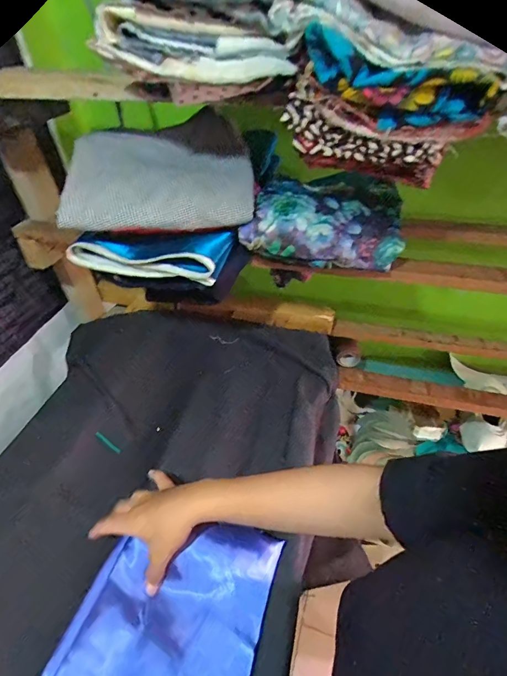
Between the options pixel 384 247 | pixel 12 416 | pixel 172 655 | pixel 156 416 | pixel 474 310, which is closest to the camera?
pixel 172 655

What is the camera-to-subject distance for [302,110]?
397mm

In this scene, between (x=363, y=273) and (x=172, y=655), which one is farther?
(x=363, y=273)

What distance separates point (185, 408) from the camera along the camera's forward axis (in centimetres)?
63.1

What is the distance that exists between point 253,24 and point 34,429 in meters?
0.625

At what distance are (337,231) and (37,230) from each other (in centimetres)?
51.7

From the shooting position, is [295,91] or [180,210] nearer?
[295,91]

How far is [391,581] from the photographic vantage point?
0.330 m

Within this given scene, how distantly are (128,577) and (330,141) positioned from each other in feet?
1.734

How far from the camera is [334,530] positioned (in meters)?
0.398

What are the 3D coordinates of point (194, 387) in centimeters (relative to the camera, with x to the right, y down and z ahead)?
(-10.2, 8.6, 64.7)

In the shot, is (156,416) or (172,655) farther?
(156,416)

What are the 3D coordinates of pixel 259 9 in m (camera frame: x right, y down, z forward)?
(0.006, -0.304, 0.348)

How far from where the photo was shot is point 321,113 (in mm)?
384

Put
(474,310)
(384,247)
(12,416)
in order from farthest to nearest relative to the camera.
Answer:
(474,310) > (12,416) > (384,247)

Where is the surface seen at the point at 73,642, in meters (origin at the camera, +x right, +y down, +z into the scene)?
(-0.183, 0.310, 0.383)

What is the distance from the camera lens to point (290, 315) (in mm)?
786

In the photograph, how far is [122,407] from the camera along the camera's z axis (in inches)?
24.79

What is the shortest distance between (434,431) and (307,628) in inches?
28.88

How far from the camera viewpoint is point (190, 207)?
1.642ft

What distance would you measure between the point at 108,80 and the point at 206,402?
50.0 cm

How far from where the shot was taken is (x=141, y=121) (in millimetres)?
839

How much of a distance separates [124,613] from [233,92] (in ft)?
1.857
